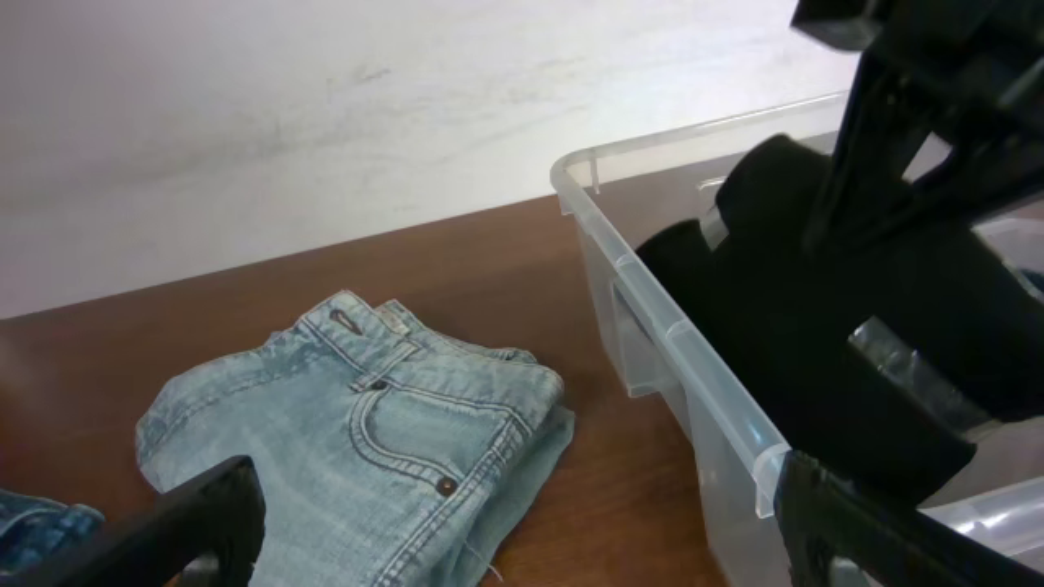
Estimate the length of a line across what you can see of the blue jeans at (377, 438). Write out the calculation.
Actual size ~ 25.7 cm
Opposite edges: (137, 438), (570, 438)
Apparent size = 570 - 137 = 433 px
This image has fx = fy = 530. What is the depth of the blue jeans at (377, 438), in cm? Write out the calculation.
Depth = focal length * actual size / apparent size = 530 * 25.7 / 433 = 31.5 cm
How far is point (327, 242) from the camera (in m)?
0.63
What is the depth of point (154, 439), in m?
0.31
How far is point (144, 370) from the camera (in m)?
0.47
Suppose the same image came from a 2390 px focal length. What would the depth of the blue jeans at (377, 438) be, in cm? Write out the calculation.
Depth = focal length * actual size / apparent size = 2390 * 25.7 / 433 = 141.9 cm
